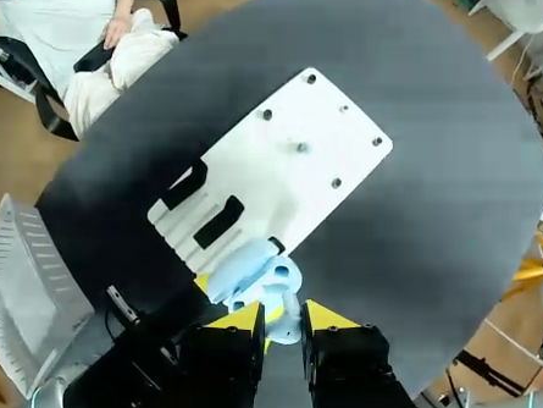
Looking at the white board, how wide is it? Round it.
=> About 16 cm.
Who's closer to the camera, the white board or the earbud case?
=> That's the earbud case.
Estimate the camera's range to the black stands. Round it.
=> 28 cm, roughly.
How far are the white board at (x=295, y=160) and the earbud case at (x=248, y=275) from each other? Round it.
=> It's about 20 cm.
